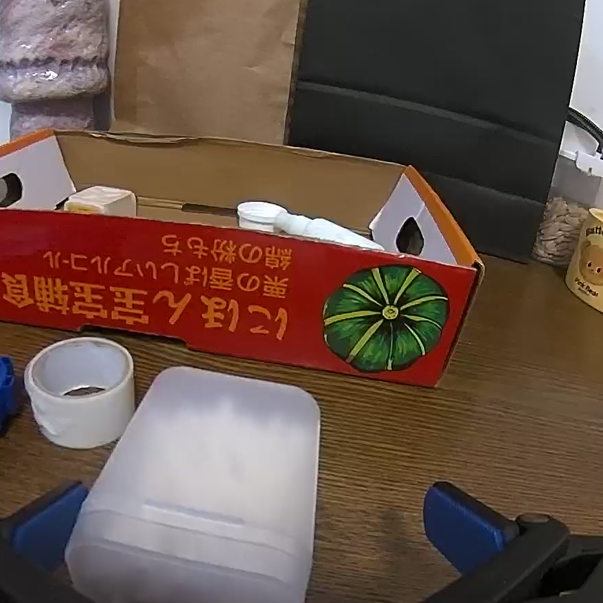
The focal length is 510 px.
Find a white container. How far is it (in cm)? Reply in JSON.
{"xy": [195, 524], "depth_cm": 12.8}
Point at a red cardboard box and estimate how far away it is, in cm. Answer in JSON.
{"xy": [176, 270], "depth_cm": 24.0}
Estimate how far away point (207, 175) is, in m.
0.441
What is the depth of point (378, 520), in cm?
19.0
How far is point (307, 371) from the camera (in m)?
0.267
